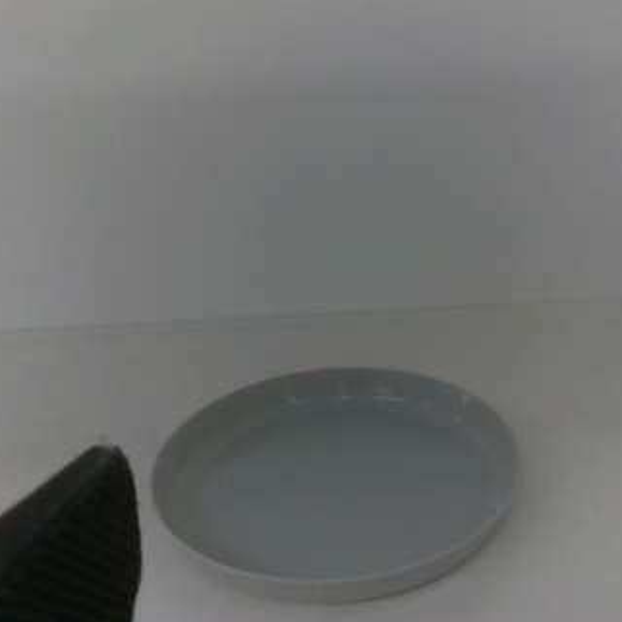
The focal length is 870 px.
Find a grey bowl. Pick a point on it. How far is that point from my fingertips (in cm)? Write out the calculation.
Where the fingertips would meet: pixel (406, 511), depth ≈ 11.9 cm
Grey bowl: pixel (340, 483), depth ≈ 45.5 cm
Ahead = object depth - fingertip depth = 45.5 - 11.9 = 33.6 cm
Right of the fingertips ≈ -1.5 cm
Down from the fingertips ≈ 7.5 cm
Distance = √(ahead² + right² + down²) = √(33.6² + (-1.5)² + 7.5²) = 34.5 cm
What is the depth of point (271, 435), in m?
0.496
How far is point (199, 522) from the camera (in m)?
0.429
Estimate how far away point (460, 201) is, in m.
0.639
